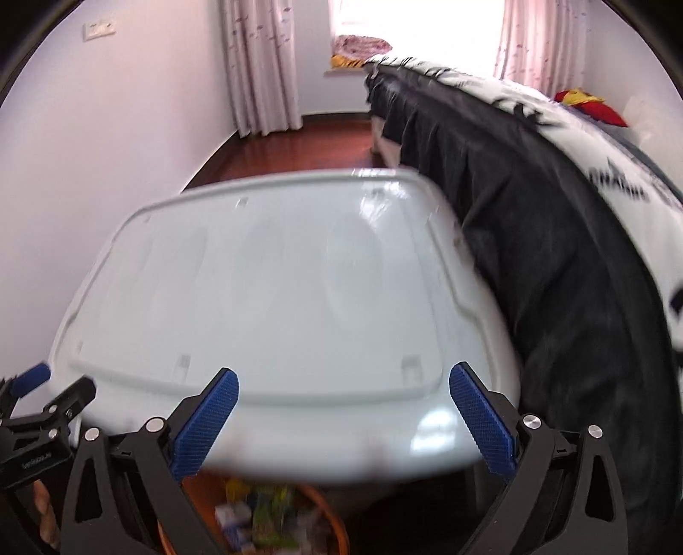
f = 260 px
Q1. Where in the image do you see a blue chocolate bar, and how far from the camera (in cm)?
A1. Not visible.

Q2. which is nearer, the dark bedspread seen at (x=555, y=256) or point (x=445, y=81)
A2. The dark bedspread seen at (x=555, y=256).

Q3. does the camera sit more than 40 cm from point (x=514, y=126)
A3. No.

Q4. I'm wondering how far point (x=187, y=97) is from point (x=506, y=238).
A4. 149.5 cm.

